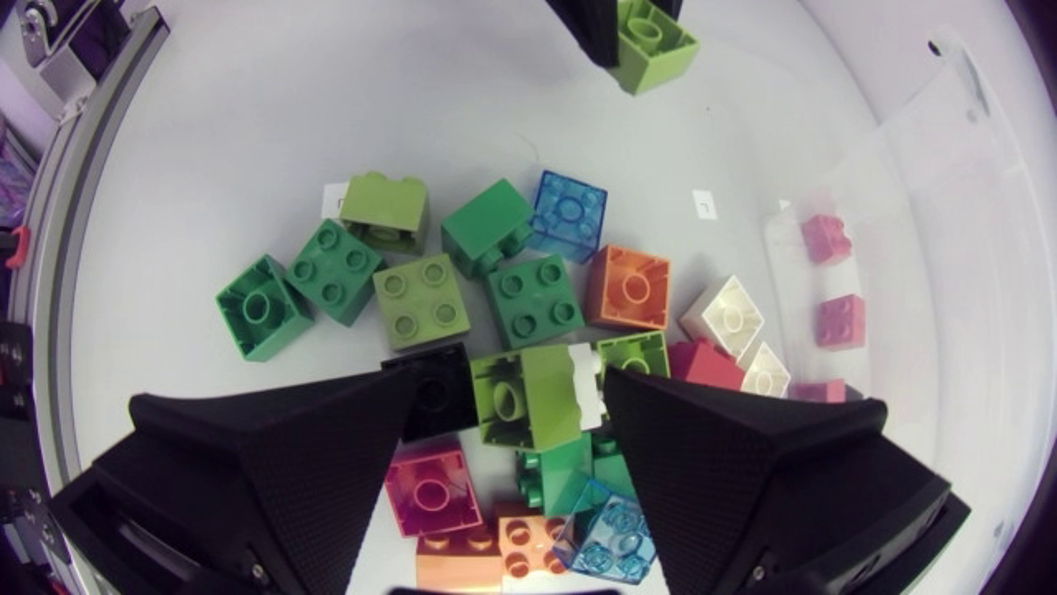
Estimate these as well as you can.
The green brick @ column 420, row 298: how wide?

approximately 3.1 centimetres

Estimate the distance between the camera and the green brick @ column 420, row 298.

approximately 14.0 centimetres

